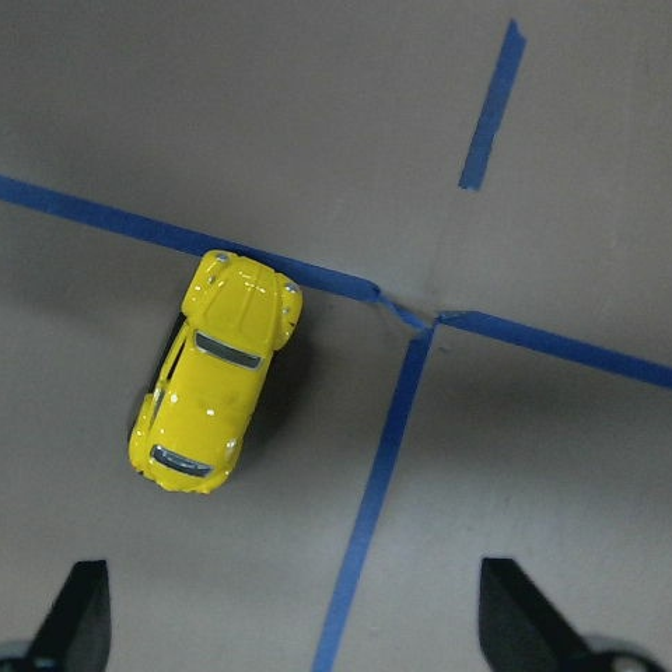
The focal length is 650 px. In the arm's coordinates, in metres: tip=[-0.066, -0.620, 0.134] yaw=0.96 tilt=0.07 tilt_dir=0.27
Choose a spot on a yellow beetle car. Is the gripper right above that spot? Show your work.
Yellow beetle car: pixel (241, 307)
Going straight down, the gripper lands at: (257, 417)
Error right in the picture ≈ -0.008 m
Error up in the picture ≈ 0.054 m
Picture right, in the arm's axes = (cos(yaw), sin(yaw)) = (cos(0.96), sin(0.96)) = (0.574, 0.819)
Picture up, in the arm's axes = (-sin(yaw), cos(yaw)) = (-0.819, 0.574)
Move = error right * picture right + error up * picture up = -0.008 * (0.574, 0.819) + 0.054 * (-0.819, 0.574) = (-0.049, 0.024) m
Target = tip + move = (-0.066, -0.620) + (-0.049, 0.024) = (-0.115, -0.596) m
Distance to move = sqrt((-0.049)^2 + 0.024^2) = 0.055 m
Lined up (within 0.02 m)? 0.055 >= 0.02, so no
